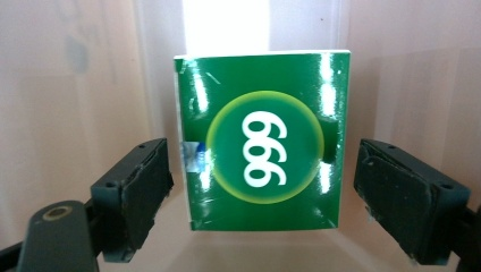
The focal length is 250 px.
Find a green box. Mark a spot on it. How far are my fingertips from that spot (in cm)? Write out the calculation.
Where the fingertips would meet: at (259, 150), depth ≈ 11.2 cm
Green box: at (262, 102), depth ≈ 11.3 cm
Forward = object depth − fingertip depth = 11.3 − 11.2 = 0.1 cm
Right of the fingertips ≈ 0.1 cm
Down from the fingertips ≈ -2.2 cm
Distance = √(forward² + right² + down²) = √(0.1² + 0.1² + (-2.2)²) = 2.2 cm
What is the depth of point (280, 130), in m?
0.116
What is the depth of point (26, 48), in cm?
18.2
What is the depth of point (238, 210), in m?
0.126
